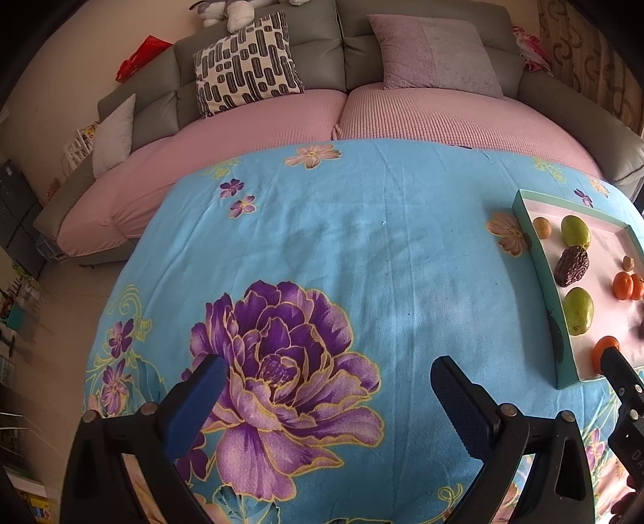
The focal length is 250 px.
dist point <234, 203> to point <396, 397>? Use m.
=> I get 0.311 m.
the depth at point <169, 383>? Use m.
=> 0.190 m or so.
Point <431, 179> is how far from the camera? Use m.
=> I'd estimate 0.288 m.
